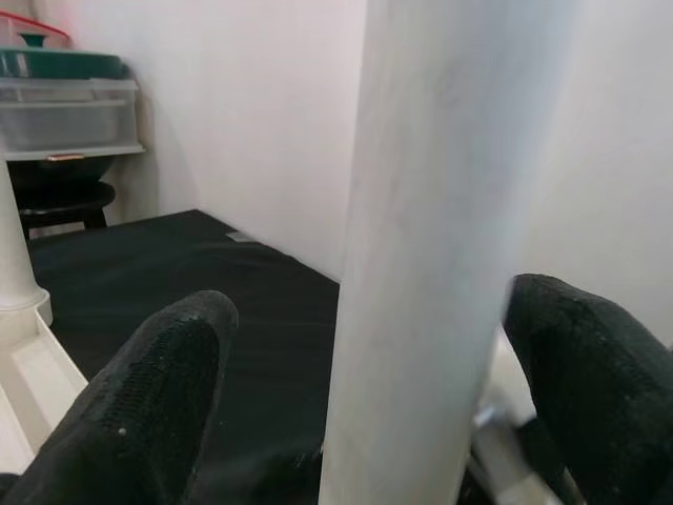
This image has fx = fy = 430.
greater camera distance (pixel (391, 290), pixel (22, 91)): pixel (22, 91)
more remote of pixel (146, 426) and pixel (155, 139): pixel (155, 139)
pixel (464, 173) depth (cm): 6.3
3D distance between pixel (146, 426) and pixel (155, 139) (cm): 106.6
